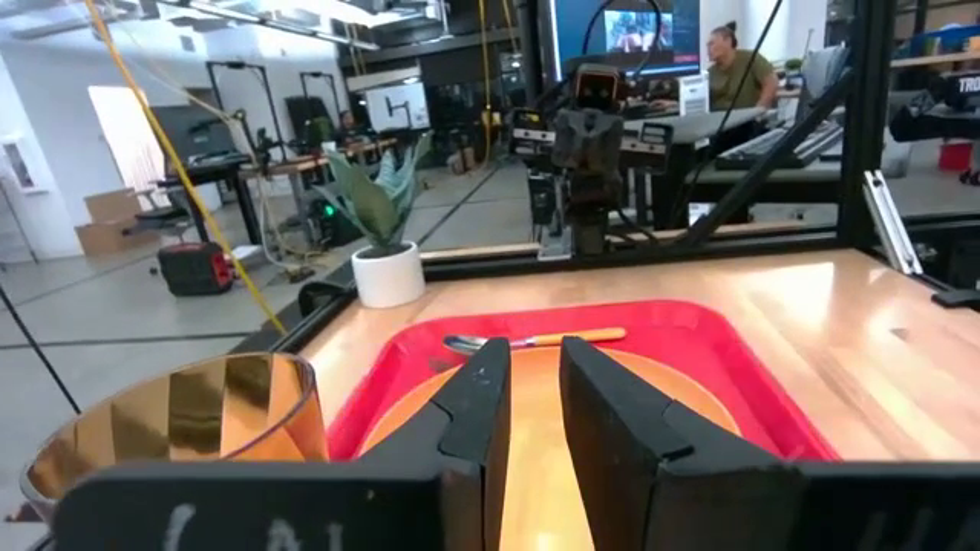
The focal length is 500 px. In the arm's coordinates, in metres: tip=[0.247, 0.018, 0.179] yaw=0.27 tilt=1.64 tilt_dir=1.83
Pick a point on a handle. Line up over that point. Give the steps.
Handle: at (614, 334)
Spot straight below the gripper: below the image
Gap right in the image ≈ 0.092 m
Gap up in the image ≈ 0.386 m
Image right, in the arm's axes = (cos(yaw), sin(yaw)) = (cos(0.27), sin(0.27)) = (0.964, 0.267)
Image up, in the arm's axes = (-sin(yaw), cos(yaw)) = (-0.267, 0.964)
Move = gap right × image right + gap up × image up = 0.092 × (0.964, 0.267) + 0.386 × (-0.267, 0.964) = (-0.014, 0.397) m
New position = tip + move = (0.247, 0.018) + (-0.014, 0.397) = (0.233, 0.415) m
Length of the move = √((-0.014)² + 0.397²) = 0.397 m
Lined up to begin with (within 0.02 m)? 0.397 ≥ 0.02, so no
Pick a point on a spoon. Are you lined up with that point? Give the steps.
Spoon: at (461, 343)
Spot straight below the gripper: below the image
Gap right in the image ≈ -0.069 m
Gap up in the image ≈ 0.396 m
Image right, in the arm's axes = (cos(yaw), sin(yaw)) = (cos(0.27), sin(0.27)) = (0.964, 0.267)
Image up, in the arm's axes = (-sin(yaw), cos(yaw)) = (-0.267, 0.964)
Move = gap right × image right + gap up × image up = -0.069 × (0.964, 0.267) + 0.396 × (-0.267, 0.964) = (-0.172, 0.363) m
New position = tip + move = (0.247, 0.018) + (-0.172, 0.363) = (0.075, 0.381) m
Length of the move = √((-0.172)² + 0.363²) = 0.402 m
Lined up (within 0.02 m)? 0.402 ≥ 0.02, so no
